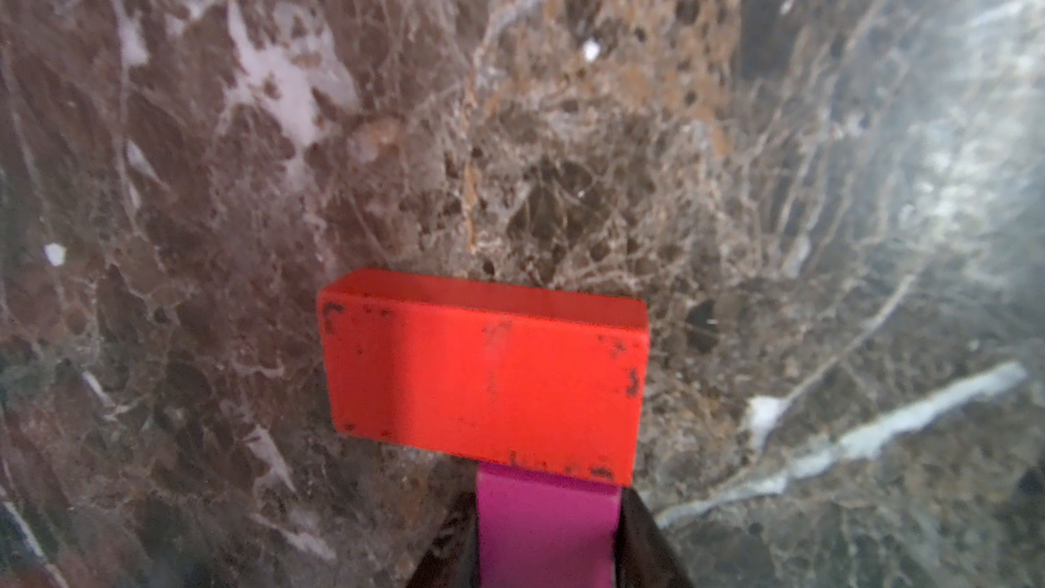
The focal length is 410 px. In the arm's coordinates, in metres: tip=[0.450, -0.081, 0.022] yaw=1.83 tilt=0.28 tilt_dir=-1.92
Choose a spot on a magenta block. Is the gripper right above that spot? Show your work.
Magenta block: pixel (545, 565)
Spot straight below the gripper: (547, 511)
Offset right in the picture ~ 0.002 m
Offset up in the picture ~ -0.003 m
Picture right, in the arm's axes = (cos(yaw), sin(yaw)) = (cos(1.83), sin(1.83)) = (-0.256, 0.967)
Picture up, in the arm's axes = (-sin(yaw), cos(yaw)) = (-0.967, -0.256)
Move = offset right * picture right + offset up * picture up = 0.002 * (-0.256, 0.967) + (-0.003) * (-0.967, -0.256) = (0.002, 0.003) m
New position = tip + move = (0.450, -0.081) + (0.002, 0.003) = (0.452, -0.078) m
Distance to move = sqrt(0.002**2 + 0.003**2) = 0.004 m
Lined up (within 0.02 m)? 0.004 < 0.02, so yes
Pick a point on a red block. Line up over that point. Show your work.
Red block: pixel (483, 373)
Spot straight below the gripper: (547, 511)
Offset right in the picture ~ -0.008 m
Offset up in the picture ~ 0.038 m
Picture right, in the arm's axes = (cos(yaw), sin(yaw)) = (cos(1.83), sin(1.83)) = (-0.256, 0.967)
Picture up, in the arm's axes = (-sin(yaw), cos(yaw)) = (-0.967, -0.256)
Move = offset right * picture right + offset up * picture up = -0.008 * (-0.256, 0.967) + 0.038 * (-0.967, -0.256) = (-0.035, -0.017) m
New position = tip + move = (0.450, -0.081) + (-0.035, -0.017) = (0.415, -0.098) m
Distance to move = sqrt((-0.035)**2 + (-0.017)**2) = 0.039 m
Lined up already (within 0.02 m)? 0.039 >= 0.02, so no
